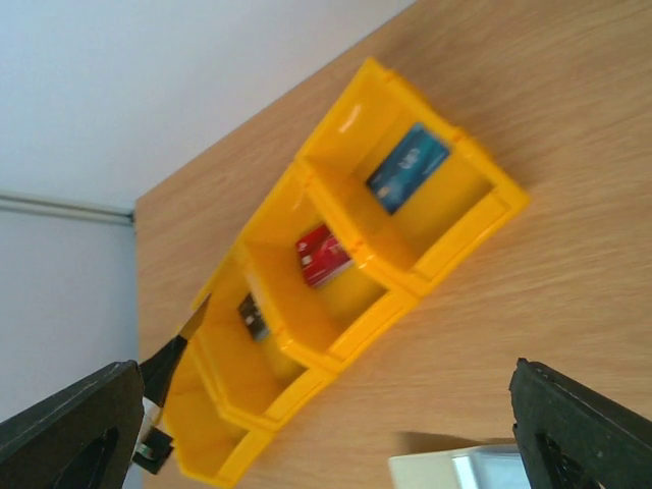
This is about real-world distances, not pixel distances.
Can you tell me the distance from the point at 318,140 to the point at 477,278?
19.4 centimetres

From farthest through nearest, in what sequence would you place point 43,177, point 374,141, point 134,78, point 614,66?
point 43,177
point 134,78
point 374,141
point 614,66

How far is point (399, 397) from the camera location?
0.39m

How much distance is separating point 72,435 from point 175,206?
678 mm

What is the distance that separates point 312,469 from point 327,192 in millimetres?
313

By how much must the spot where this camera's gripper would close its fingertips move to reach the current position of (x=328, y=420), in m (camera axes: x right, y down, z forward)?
(0.005, 0.163, 0.345)

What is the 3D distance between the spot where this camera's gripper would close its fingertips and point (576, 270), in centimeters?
28.1

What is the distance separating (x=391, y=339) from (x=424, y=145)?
0.20 metres

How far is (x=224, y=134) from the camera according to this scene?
62.6cm

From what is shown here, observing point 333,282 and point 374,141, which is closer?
point 374,141

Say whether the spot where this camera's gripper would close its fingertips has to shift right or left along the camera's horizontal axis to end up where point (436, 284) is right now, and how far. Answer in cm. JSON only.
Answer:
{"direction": "right", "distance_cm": 9.6}

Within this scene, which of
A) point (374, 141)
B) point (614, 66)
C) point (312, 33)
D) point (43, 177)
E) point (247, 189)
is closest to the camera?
point (614, 66)

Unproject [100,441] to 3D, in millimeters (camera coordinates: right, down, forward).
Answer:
(-46, 41, 81)

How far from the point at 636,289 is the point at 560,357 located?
7.1 cm

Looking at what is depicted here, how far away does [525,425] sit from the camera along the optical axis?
87 mm

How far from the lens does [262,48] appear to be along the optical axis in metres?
0.46

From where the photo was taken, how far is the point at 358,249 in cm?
33.9

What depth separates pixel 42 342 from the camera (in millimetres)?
697

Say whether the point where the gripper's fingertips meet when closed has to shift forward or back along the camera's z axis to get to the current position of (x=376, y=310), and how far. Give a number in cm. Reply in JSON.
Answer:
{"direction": "forward", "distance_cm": 26.8}

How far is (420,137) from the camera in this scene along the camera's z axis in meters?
0.40

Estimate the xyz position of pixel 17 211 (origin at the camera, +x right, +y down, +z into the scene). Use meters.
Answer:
(-0.555, -0.055, 0.721)

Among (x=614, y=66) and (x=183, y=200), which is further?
(x=183, y=200)

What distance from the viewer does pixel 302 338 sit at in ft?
1.29

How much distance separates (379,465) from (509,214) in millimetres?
272

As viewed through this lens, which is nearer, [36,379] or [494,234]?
[494,234]

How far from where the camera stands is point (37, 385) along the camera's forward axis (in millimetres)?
676

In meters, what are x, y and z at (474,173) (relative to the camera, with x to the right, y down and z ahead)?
(0.136, -0.061, 0.359)
